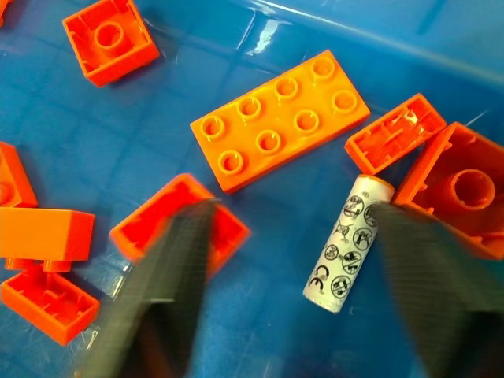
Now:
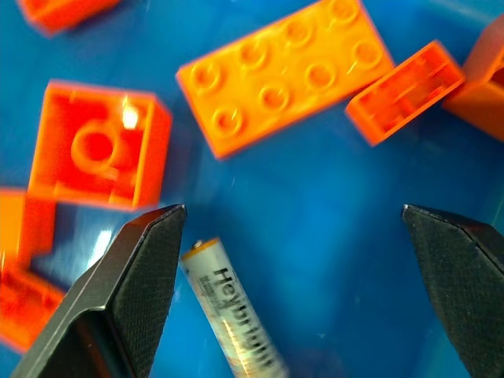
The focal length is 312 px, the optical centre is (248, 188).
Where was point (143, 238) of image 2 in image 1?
on the gripper
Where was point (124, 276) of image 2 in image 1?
on the gripper
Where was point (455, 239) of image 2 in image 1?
on the gripper
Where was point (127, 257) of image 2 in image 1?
on the gripper
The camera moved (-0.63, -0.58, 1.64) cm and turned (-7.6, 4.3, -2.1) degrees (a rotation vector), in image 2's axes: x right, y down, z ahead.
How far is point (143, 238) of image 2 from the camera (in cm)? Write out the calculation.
In image 1: it moves with the camera, so can't triangulate
Depth: about 7.1 cm
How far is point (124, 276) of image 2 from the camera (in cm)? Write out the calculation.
In image 1: it moves with the camera, so can't triangulate
Depth: about 6.2 cm
